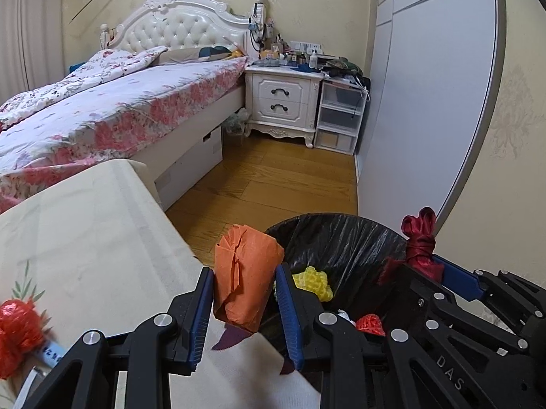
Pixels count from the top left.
Q: The floral cloth at <112, 120> is staying where it is; to get the orange paper wad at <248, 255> there, must it go farther from the camera or closer to it?
A: Farther
Q: left or right: which way does the orange paper wad go to reach the floral cloth at <112, 120>?
A: Left
Q: If the gripper fingers can only open to 0.018 m, is the orange paper wad too wide to fit between them?
A: Yes
Q: Considering only the image's vertical axis, to reach the floral cloth at <112, 120>, which way does the orange paper wad need to move?
A: Up
